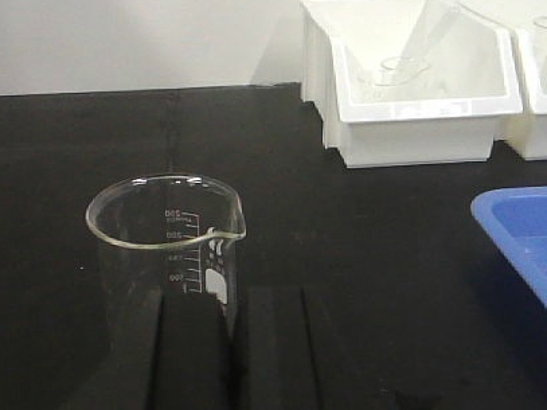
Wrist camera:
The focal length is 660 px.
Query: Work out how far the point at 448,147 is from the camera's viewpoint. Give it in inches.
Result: 23.6 in.
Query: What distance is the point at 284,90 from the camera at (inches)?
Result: 31.5 in.
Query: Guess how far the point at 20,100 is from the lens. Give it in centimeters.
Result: 77.3 cm.
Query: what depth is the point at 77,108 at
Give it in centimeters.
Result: 74.9 cm.
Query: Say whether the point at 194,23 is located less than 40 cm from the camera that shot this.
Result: No.
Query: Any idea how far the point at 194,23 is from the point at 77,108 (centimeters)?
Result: 17.2 cm.
